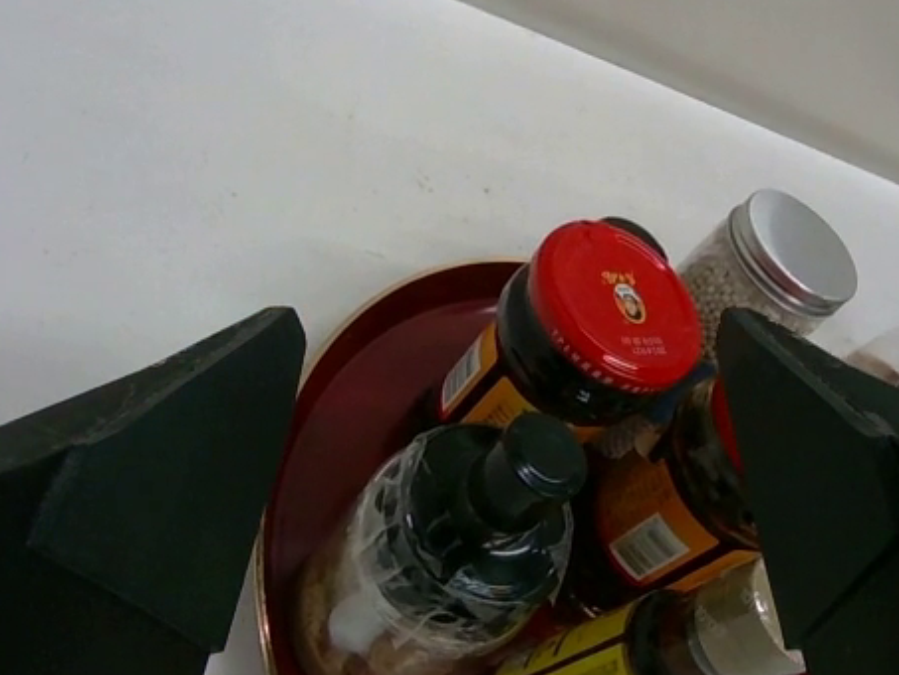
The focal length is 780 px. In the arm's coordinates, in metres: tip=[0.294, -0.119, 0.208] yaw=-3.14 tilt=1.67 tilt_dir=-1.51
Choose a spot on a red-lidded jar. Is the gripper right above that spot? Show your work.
Red-lidded jar: at (596, 328)
Spot straight below the gripper: (244, 637)
Error right in the picture ≈ 0.059 m
Error up in the picture ≈ 0.062 m
Picture right, in the arm's axes = (cos(yaw), sin(yaw)) = (cos(-3.14), sin(-3.14)) = (-1.000, -0.002)
Picture up, in the arm's axes = (-sin(yaw), cos(yaw)) = (0.002, -1.000)
Move = error right × picture right + error up × picture up = 0.059 × (-1.000, -0.002) + 0.062 × (0.002, -1.000) = (-0.059, -0.062) m
Target = tip + move = (0.294, -0.119) + (-0.059, -0.062) = (0.235, -0.181) m
Length of the move = √((-0.059)² + (-0.062)²) = 0.086 m
Lined up (within 0.02 m)? 0.086 ≥ 0.02, so no
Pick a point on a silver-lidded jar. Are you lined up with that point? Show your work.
Silver-lidded jar: at (772, 259)
Spot straight below the gripper: (244, 637)
Error right in the picture ≈ 0.132 m
Error up in the picture ≈ 0.112 m
Picture right, in the arm's axes = (cos(yaw), sin(yaw)) = (cos(-3.14), sin(-3.14)) = (-1.000, -0.002)
Picture up, in the arm's axes = (-sin(yaw), cos(yaw)) = (0.002, -1.000)
Move = error right × picture right + error up × picture up = 0.132 × (-1.000, -0.002) + 0.112 × (0.002, -1.000) = (-0.132, -0.112) m
Target = tip + move = (0.294, -0.119) + (-0.132, -0.112) = (0.162, -0.231) m
Length of the move = √((-0.132)² + (-0.112)²) = 0.173 m
Lined up (within 0.02 m)? 0.173 ≥ 0.02, so no
